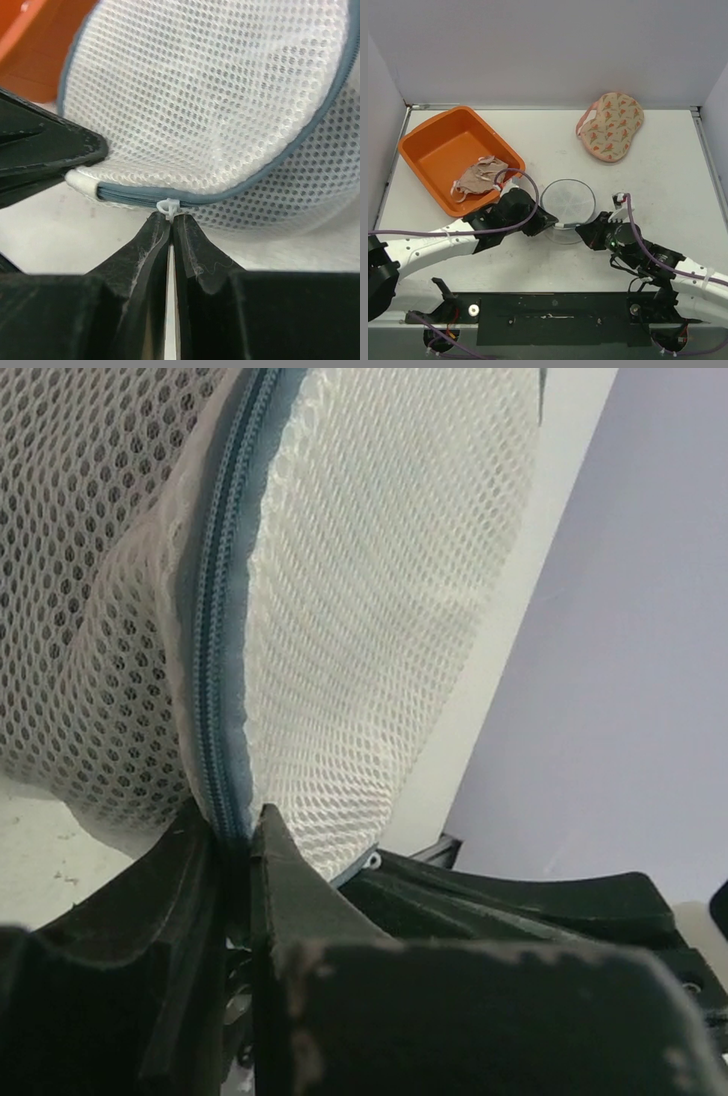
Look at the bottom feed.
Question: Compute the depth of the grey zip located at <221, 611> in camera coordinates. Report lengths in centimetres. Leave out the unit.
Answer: 10.2

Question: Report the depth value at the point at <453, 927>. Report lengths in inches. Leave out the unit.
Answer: 8.0

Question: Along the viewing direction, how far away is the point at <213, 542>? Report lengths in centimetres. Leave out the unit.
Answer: 10.0

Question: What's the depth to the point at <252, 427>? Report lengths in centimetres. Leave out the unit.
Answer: 10.0

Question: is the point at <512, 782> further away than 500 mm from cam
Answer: Yep.

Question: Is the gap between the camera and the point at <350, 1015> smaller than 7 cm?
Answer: Yep.

